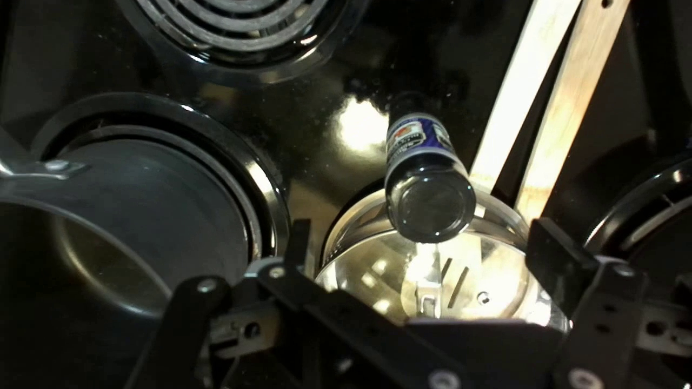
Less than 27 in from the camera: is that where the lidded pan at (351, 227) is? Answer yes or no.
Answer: Yes
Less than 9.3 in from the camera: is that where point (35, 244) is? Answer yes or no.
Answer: No
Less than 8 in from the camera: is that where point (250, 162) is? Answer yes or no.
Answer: No
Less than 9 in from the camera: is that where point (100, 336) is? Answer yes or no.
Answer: No
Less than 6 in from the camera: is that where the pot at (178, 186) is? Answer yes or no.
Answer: No
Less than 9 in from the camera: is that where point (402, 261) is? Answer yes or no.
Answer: No
